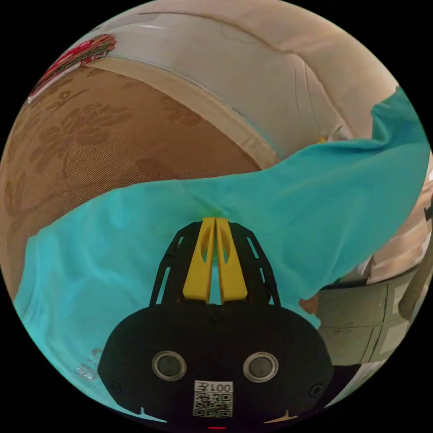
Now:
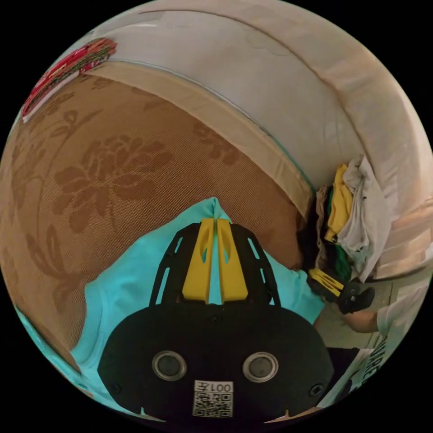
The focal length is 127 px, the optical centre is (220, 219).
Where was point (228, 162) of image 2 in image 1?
[188, 124]
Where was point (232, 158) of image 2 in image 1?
[192, 121]
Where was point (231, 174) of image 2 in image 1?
[191, 132]
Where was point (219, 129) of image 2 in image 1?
[184, 103]
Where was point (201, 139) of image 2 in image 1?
[165, 107]
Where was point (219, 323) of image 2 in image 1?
on the gripper
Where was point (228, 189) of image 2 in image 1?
[186, 142]
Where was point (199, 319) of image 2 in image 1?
on the gripper
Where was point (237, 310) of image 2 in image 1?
on the gripper
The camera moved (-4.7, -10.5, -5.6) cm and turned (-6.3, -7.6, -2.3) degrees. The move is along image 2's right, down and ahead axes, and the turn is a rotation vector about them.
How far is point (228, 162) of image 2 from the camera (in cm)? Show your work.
Same point in image 1: (188, 124)
Lens distortion: too large to triangulate
Estimated depth ≈ 26.2 cm
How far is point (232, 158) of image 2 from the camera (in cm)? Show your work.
Same point in image 1: (192, 121)
Lens distortion: too large to triangulate
Estimated depth ≈ 26.8 cm
